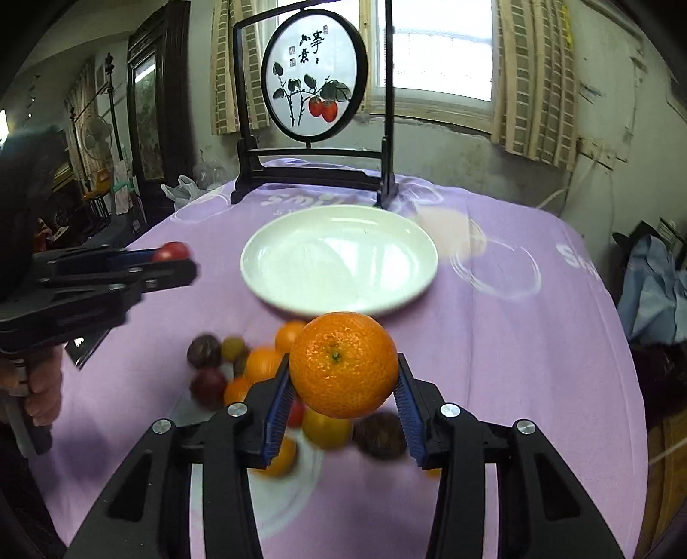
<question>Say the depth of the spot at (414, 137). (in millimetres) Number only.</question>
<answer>929</answer>
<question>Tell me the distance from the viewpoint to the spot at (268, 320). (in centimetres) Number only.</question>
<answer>28.9</answer>
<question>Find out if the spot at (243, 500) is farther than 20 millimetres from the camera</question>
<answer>yes</answer>
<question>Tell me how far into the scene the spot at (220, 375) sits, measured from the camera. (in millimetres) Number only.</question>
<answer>208</answer>
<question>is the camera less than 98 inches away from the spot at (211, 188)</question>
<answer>yes</answer>
